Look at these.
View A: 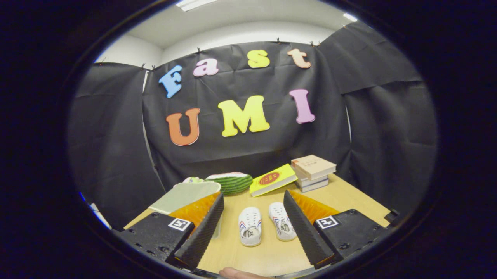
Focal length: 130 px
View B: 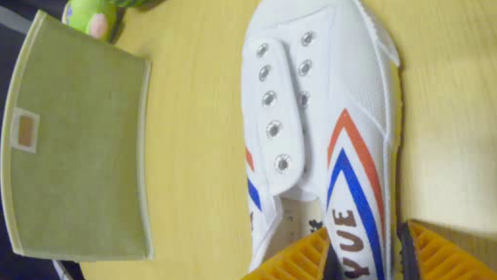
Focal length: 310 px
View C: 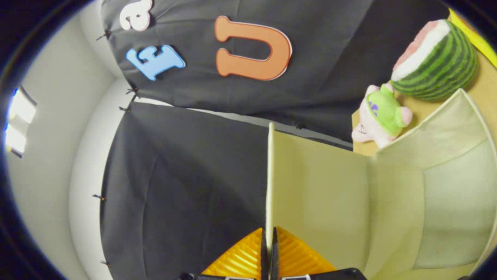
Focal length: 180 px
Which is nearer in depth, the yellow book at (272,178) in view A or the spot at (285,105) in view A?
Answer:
the yellow book at (272,178) in view A
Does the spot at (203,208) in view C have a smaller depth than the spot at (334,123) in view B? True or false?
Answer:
false
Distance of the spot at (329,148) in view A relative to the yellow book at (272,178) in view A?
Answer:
600 mm
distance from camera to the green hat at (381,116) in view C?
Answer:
316 mm
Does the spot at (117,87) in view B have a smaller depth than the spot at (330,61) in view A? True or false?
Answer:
true
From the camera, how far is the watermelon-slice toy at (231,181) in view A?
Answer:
636 mm
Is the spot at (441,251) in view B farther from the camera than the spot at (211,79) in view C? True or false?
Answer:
false
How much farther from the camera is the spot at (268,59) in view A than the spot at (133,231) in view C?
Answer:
310 mm
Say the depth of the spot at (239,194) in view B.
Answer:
229 mm
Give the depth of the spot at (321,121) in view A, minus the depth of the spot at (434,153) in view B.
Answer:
752 mm
